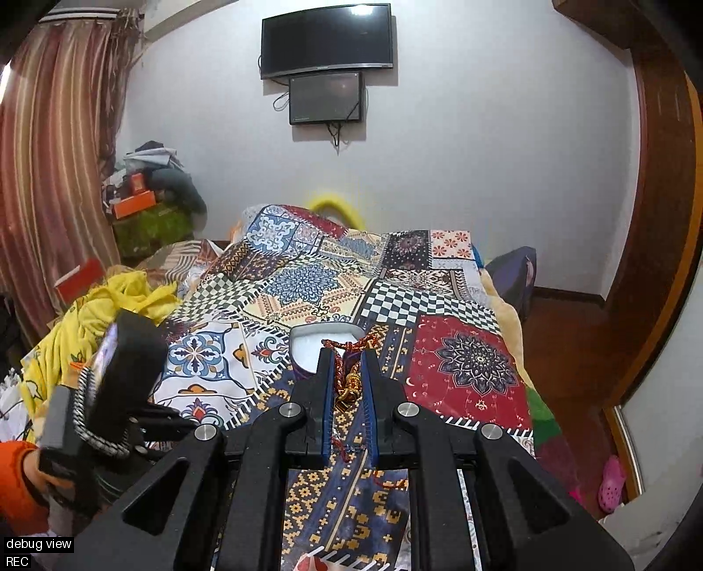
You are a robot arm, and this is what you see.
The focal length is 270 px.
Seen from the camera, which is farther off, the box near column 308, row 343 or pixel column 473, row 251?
pixel column 473, row 251
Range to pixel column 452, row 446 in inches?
2.5
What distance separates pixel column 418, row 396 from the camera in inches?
10.5
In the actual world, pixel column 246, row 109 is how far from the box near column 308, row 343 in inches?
61.5
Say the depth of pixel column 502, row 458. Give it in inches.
2.0
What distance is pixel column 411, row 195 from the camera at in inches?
54.2
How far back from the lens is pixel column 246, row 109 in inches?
50.0
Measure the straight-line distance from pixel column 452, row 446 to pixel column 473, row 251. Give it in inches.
30.3
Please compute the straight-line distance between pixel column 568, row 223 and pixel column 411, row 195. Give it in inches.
40.9
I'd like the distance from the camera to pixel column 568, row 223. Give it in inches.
47.4
